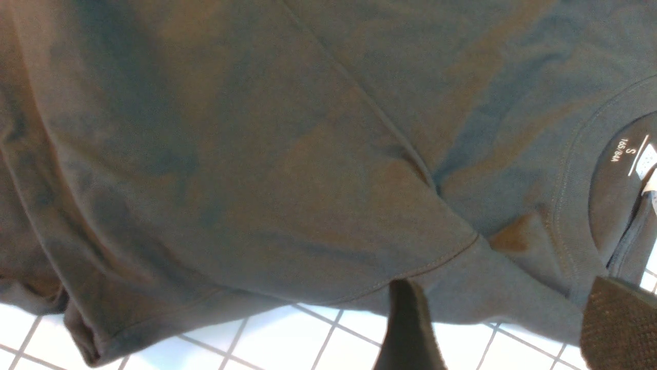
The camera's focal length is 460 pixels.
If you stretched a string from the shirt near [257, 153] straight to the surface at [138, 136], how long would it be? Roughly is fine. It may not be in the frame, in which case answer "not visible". 6 centimeters
